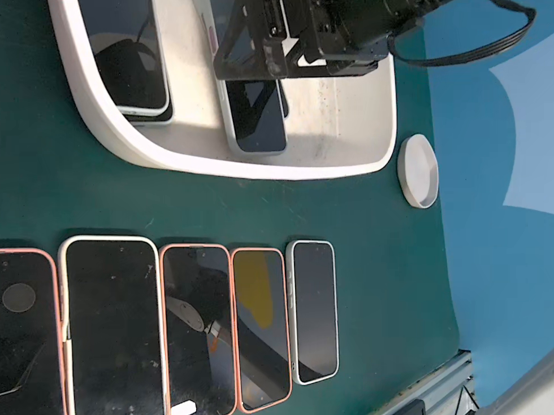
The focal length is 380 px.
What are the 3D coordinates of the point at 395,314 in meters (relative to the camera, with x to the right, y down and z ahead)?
(0.169, 0.149, 0.560)

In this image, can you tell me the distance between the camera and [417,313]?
604mm

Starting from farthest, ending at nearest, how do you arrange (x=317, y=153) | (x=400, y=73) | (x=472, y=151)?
(x=472, y=151) → (x=400, y=73) → (x=317, y=153)

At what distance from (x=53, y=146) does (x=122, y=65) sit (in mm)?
77

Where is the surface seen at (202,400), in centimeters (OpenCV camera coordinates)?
(-6.5, 15.8, 30.8)

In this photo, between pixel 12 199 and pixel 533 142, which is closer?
pixel 12 199

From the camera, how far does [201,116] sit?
35.6 centimetres

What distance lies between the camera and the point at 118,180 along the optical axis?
0.292 meters

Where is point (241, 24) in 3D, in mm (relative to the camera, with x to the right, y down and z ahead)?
(-27, -117, 282)

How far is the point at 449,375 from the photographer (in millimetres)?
646

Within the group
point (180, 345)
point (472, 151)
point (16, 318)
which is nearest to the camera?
point (16, 318)

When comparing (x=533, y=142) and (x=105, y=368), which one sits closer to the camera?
(x=105, y=368)

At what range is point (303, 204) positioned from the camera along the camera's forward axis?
0.448 metres

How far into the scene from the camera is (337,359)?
0.449 m

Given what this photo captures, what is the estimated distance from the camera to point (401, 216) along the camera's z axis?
0.605m

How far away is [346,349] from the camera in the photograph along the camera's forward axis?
0.468 meters

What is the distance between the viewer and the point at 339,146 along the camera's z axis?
46.8 centimetres

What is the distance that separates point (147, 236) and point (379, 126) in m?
0.283

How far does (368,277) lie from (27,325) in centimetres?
41.2

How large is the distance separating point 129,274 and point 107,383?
76 millimetres

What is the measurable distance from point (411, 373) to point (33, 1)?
23.96 inches

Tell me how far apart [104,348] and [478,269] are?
0.656 meters

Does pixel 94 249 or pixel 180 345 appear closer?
pixel 94 249
